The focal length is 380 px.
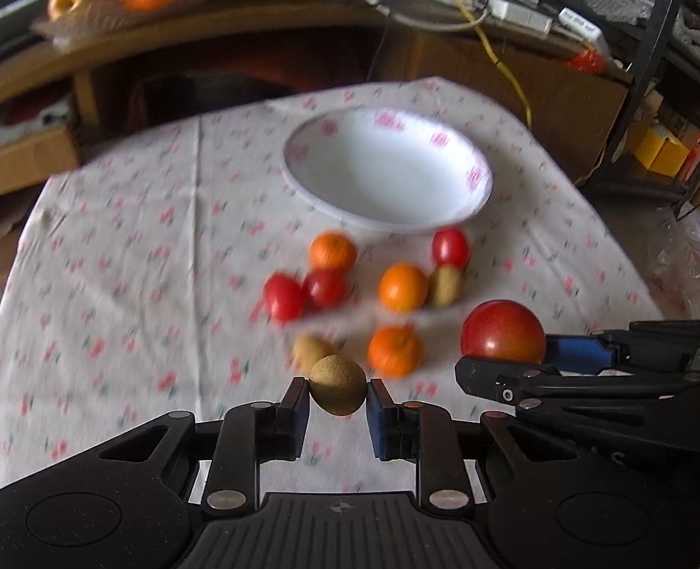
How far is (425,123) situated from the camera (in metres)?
0.36

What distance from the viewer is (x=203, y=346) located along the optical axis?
0.749 feet

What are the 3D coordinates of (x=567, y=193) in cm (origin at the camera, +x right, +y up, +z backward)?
(24.5, 10.4, -36.7)

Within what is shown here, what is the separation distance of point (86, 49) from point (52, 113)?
0.357ft

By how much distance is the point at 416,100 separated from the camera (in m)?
0.42

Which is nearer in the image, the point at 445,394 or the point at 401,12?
the point at 445,394

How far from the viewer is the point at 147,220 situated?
290 millimetres

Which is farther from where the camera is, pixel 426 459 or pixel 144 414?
pixel 144 414

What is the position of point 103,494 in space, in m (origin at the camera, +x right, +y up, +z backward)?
(-0.046, -0.039, -0.052)

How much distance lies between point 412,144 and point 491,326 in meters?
0.26

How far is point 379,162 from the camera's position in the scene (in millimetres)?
352

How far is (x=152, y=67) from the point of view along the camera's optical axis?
0.39 meters

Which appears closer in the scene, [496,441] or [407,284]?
[496,441]

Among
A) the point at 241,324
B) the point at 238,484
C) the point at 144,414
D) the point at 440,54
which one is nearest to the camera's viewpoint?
the point at 238,484

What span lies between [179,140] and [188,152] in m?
0.03

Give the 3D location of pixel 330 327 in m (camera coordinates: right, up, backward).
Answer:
(-0.013, -0.028, -0.247)

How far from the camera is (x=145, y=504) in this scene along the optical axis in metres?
0.05

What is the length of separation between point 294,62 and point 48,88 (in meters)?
0.34

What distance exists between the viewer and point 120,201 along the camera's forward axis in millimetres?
303

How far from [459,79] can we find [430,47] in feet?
0.22

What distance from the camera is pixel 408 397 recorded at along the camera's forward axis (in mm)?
223

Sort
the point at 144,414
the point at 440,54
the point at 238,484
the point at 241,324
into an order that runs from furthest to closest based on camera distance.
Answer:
the point at 440,54 → the point at 241,324 → the point at 144,414 → the point at 238,484

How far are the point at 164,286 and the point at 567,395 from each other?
0.26m
